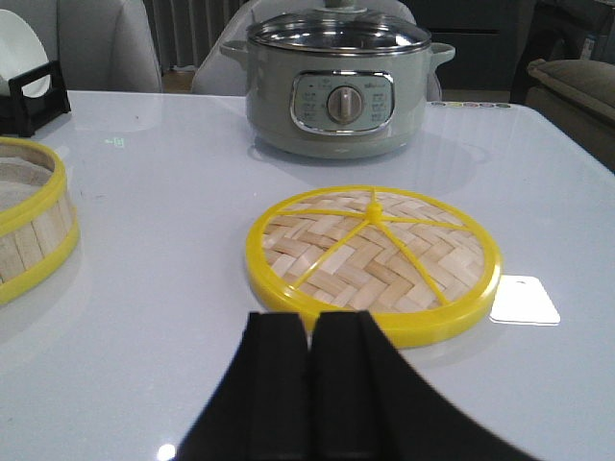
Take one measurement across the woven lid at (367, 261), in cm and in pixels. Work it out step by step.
Real span ≈ 20.6 cm
Opposite edges: (248, 238), (495, 287)
Apparent span = √((495 − 248)² + (287 − 238)²) = 252 px
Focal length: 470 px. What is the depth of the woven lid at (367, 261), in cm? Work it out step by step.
Distance from the camera = focal length × real span / apparent span = 470 × 20.6 / 252 = 38.4 cm
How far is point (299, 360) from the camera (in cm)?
9.4
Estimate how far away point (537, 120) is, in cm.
77.9
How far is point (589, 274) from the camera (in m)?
0.419
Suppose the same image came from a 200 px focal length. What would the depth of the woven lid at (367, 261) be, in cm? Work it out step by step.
Distance from the camera = focal length × real span / apparent span = 200 × 20.6 / 252 = 16.3 cm
